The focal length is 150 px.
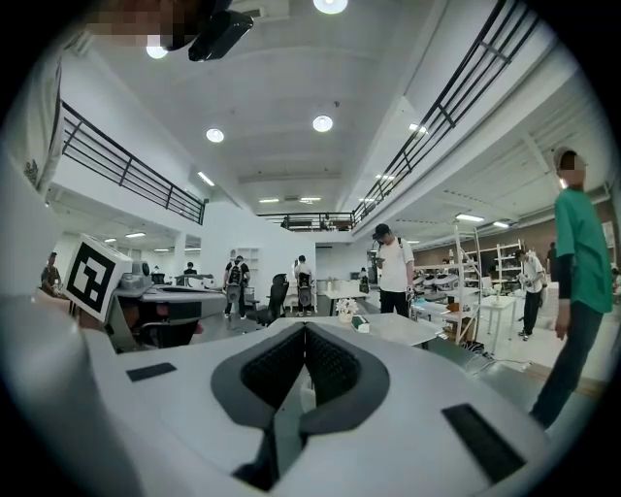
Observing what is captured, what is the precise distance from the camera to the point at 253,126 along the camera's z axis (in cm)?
380.2

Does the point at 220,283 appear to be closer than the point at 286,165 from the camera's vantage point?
Yes

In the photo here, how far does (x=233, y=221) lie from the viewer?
14.275ft

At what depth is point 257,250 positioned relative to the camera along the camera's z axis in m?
4.25

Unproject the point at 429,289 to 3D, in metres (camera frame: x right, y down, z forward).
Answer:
(2.112, 0.650, 2.095)

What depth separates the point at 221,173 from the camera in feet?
17.73

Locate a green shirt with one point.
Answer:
(581,242)

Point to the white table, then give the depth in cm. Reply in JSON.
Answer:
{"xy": [398, 328], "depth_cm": 88.1}

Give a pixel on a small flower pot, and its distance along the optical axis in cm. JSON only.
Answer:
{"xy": [347, 316], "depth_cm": 111.2}

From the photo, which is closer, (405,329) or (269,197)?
(405,329)

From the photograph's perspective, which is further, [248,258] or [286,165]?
[286,165]

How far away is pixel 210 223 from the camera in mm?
4379

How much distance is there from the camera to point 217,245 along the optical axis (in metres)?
4.25

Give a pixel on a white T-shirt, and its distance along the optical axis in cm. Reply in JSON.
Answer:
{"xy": [393, 267], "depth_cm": 171.5}

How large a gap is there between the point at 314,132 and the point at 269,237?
155.69 inches

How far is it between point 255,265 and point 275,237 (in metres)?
1.02

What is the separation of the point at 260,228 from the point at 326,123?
3491 millimetres

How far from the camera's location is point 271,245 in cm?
430.5

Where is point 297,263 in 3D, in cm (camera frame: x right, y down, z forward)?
(-33.1, 32.1, 425.6)

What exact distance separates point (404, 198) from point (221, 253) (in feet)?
16.56

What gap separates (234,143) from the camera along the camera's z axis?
4297mm
